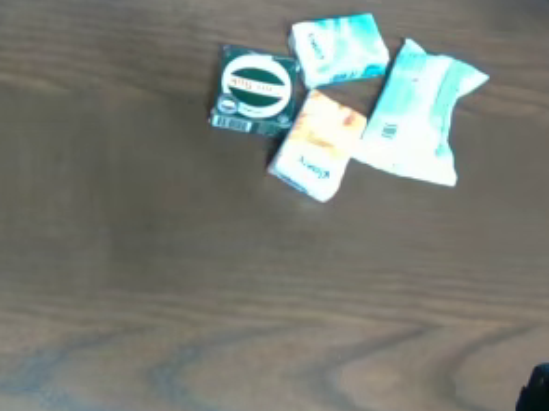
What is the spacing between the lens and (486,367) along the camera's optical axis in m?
0.472

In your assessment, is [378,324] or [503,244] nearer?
[378,324]

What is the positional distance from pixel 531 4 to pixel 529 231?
0.231 meters

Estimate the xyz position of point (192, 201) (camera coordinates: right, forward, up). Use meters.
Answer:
(-0.064, 0.461, 0.003)

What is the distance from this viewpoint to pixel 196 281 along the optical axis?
0.443 meters

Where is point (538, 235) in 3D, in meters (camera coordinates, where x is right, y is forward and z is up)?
(0.216, 0.517, -0.024)

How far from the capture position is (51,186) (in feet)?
1.447

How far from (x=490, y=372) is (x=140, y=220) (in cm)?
28.6

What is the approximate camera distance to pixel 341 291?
1.526 ft

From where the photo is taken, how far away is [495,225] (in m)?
0.511

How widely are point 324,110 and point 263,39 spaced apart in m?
0.095

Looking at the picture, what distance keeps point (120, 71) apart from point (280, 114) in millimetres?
135

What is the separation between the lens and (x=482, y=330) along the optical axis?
18.91 inches

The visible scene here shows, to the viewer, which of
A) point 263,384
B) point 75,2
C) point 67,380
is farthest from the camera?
point 75,2

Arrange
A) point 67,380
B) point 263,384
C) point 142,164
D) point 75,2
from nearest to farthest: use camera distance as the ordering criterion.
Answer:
point 67,380 → point 263,384 → point 142,164 → point 75,2

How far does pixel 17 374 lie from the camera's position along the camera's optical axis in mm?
397

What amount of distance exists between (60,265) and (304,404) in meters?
0.200

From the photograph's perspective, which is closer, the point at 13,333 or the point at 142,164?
the point at 13,333

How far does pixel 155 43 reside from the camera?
49.6 centimetres

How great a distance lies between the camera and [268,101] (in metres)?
0.475

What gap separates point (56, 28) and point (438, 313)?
38.0 centimetres

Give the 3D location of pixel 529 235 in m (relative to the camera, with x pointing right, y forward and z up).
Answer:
(0.207, 0.515, -0.024)
